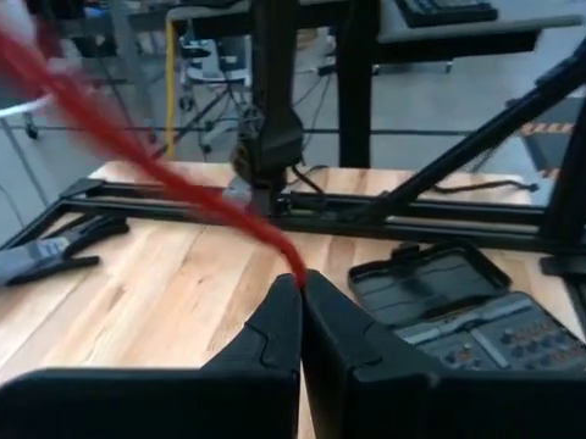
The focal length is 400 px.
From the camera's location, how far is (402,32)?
31.22 inches

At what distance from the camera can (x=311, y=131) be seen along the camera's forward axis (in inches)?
99.21

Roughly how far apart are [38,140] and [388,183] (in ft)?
10.53

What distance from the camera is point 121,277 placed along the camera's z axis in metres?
0.52

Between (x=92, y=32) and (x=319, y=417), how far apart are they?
3.70 metres

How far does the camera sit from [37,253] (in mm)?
539

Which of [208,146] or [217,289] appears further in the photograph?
[208,146]

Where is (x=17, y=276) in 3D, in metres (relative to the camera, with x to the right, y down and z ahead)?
(-0.377, 0.078, 0.511)

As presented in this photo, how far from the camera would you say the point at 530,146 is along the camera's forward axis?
6.992 ft

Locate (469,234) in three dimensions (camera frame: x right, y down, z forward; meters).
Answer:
(0.219, 0.019, 0.508)

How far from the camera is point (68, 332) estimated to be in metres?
0.45

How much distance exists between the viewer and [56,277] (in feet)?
1.73

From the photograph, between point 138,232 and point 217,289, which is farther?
point 138,232

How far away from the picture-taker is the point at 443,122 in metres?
2.53

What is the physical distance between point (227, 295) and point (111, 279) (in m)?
0.17

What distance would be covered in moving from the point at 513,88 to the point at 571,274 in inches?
114.24

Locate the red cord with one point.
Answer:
(293, 257)

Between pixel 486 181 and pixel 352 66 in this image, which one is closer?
pixel 486 181

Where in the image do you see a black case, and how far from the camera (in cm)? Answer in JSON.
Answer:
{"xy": [444, 299], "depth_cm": 43.9}
